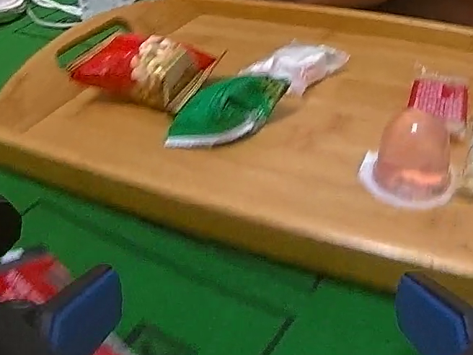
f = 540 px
compared to the wooden tray located at (293, 224), the red wafer packet located at (32, 275) is more to the left in this shot.
The green packet located at (228, 110) is offset from the red wafer packet located at (32, 275), in the camera's directions, by 0.080 m to the right, 0.074 m up and 0.082 m forward.
Looking at the image, the wooden tray located at (293, 224) is positioned relative to the green packet located at (228, 110) in this vertical direction: down.
